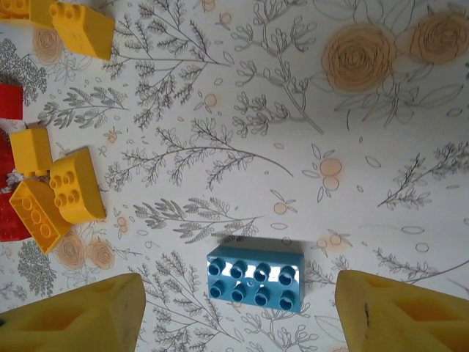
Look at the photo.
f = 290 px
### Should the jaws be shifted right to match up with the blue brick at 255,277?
yes

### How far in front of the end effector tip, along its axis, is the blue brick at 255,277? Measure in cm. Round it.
In the gripper's forward direction, the gap from the tips to the blue brick at 255,277 measures 7 centimeters.

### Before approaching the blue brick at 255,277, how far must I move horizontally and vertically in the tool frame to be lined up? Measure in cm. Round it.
The alignment correction needed for the blue brick at 255,277 in gripper coordinates is 1 centimeter to the right and 6 centimeters down.

